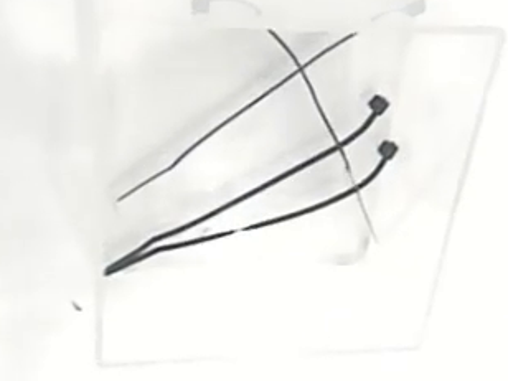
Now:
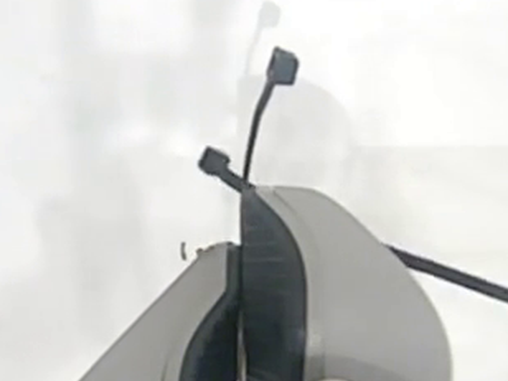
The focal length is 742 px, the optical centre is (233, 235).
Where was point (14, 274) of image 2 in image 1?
out of view
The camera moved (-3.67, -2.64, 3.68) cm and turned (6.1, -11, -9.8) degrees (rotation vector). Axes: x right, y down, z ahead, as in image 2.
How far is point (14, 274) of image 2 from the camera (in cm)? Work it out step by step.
Same point in image 1: out of view, so can't triangulate
Depth by eye: about 17.4 cm
